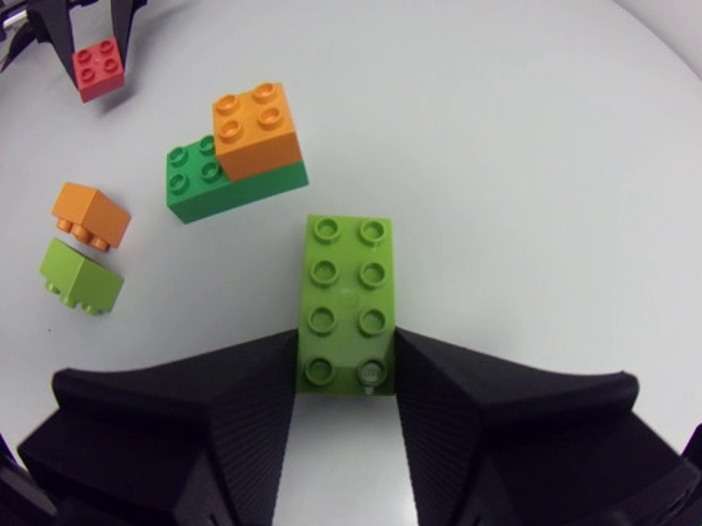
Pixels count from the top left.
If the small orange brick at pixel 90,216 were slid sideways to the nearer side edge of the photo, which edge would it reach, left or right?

left

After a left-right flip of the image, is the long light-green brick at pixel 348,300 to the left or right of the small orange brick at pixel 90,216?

left

